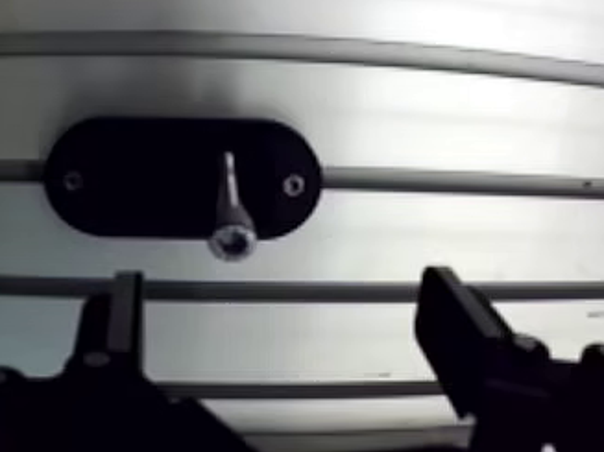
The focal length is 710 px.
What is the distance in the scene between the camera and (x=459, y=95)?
0.903 feet

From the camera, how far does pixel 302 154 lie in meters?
0.265

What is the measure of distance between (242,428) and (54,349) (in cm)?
9.4

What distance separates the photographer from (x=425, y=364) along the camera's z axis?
1.049 feet

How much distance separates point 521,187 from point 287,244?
0.107 metres

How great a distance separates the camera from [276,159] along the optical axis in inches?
10.33

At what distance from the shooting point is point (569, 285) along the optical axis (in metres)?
0.324

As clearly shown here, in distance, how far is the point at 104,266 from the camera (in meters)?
0.277

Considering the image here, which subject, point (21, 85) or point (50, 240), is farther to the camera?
point (50, 240)

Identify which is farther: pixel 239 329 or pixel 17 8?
pixel 239 329

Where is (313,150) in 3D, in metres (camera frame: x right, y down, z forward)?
(0.004, -0.028, 0.267)

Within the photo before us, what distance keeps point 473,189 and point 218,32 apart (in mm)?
125

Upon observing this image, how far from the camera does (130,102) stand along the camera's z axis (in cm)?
25.5

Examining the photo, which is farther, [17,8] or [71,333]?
[71,333]

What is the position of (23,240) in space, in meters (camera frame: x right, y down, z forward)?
(-0.111, 0.006, 0.268)

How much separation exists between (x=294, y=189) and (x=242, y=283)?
0.052 meters

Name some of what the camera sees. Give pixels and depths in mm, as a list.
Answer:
- silver bolt (228, 211): 227 mm
- black oval holder (181, 176): 254 mm

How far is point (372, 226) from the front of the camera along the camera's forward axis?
0.290 metres
